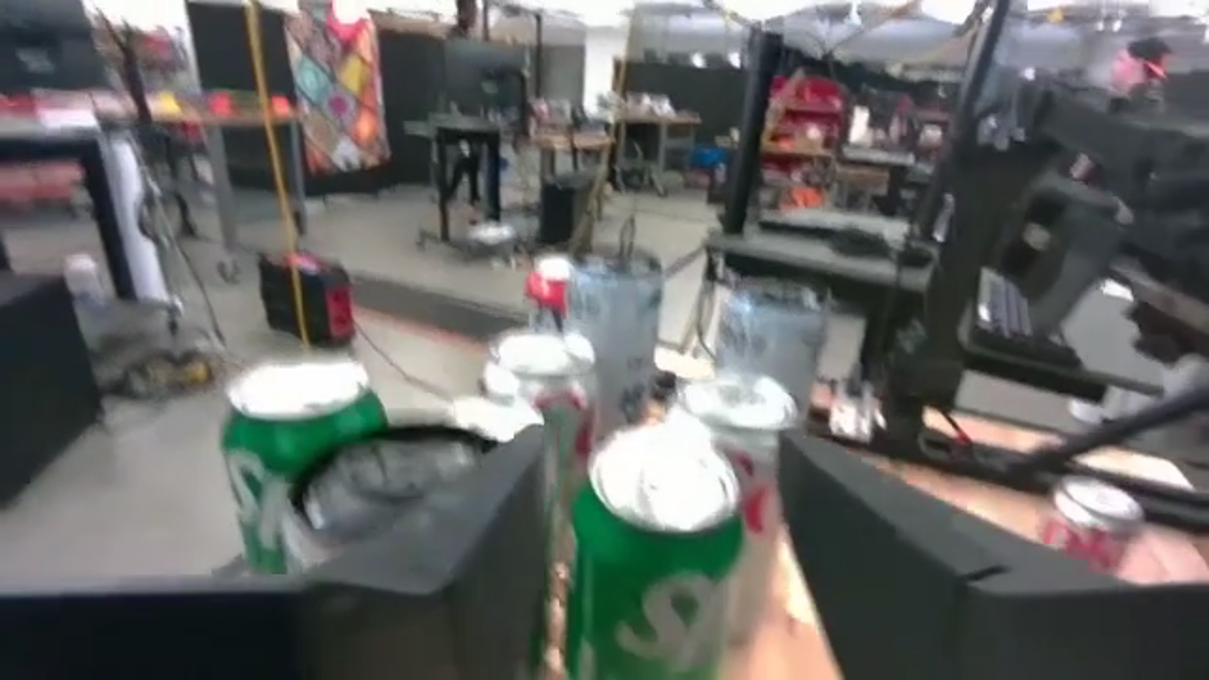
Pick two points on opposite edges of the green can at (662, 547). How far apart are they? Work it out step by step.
True span ~ 5.6 cm
Edges: (575, 543), (740, 552)
Span in pixels = sqrt((740 - 575)**2 + (552 - 543)**2) = 165 px
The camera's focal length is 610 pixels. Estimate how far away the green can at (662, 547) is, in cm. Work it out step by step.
Distance = focal length * true span / span in pixels = 610 * 5.6 / 165 = 20.7 cm
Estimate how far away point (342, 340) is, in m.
2.884
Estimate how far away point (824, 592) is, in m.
0.087
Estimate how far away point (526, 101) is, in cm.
417.0
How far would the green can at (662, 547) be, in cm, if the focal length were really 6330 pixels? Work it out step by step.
Distance = focal length * true span / span in pixels = 6330 * 5.6 / 165 = 214.8 cm
